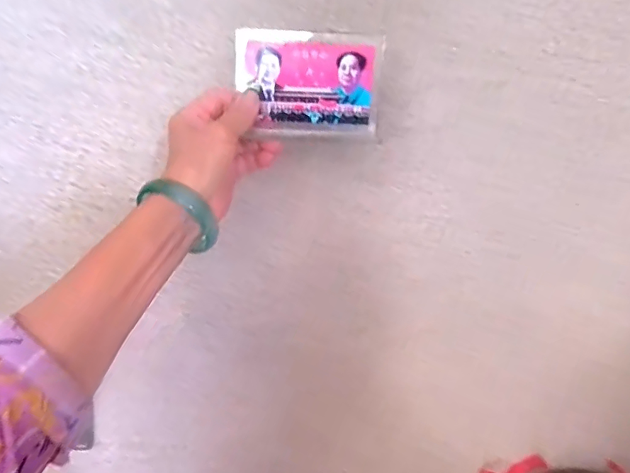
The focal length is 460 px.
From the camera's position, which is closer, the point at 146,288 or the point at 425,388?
the point at 146,288

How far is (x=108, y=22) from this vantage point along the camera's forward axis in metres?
0.390

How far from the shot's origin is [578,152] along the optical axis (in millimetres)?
485

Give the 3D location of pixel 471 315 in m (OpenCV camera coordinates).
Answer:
(0.186, 0.093, 0.546)

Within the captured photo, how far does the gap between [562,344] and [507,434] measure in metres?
0.143

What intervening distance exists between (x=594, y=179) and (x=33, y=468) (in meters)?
0.558

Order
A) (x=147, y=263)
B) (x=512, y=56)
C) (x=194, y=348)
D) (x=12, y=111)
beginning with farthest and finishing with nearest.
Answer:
(x=194, y=348) → (x=512, y=56) → (x=12, y=111) → (x=147, y=263)

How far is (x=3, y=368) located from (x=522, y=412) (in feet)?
1.974

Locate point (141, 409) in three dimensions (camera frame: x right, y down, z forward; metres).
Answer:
(-0.202, 0.202, 0.534)

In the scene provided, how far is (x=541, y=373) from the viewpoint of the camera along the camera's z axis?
1.981 feet

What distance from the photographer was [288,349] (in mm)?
534

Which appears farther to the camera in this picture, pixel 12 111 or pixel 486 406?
pixel 486 406

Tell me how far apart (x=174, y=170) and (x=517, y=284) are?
416 mm

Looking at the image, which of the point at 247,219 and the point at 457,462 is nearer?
the point at 247,219

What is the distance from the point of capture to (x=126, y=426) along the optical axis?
54.0cm

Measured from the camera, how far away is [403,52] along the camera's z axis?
431mm

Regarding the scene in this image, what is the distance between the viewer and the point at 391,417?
56.9 cm

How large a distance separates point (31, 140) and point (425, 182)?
38.6cm

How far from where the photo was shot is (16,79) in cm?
39.6

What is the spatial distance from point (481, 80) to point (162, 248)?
339 mm

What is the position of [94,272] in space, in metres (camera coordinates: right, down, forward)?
(-0.139, 0.023, 0.288)

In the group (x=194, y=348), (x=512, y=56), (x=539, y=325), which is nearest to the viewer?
(x=512, y=56)

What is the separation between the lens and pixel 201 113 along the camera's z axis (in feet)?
1.152
